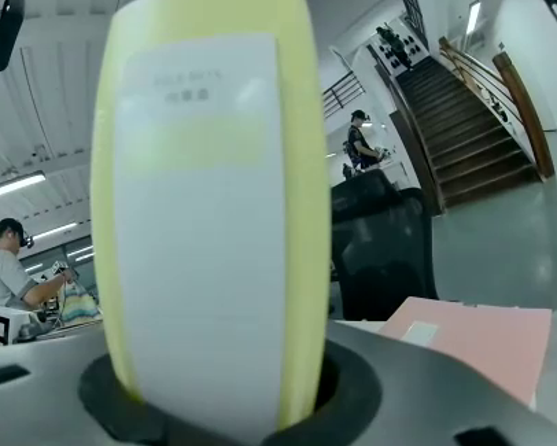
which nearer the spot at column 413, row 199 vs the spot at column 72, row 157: the spot at column 413, row 199
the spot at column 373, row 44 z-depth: 5.2 m
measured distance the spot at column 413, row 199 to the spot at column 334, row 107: 6.2 m
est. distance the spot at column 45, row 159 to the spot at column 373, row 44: 8.7 m
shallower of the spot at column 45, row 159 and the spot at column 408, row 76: the spot at column 45, row 159
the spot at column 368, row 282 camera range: 1.0 m
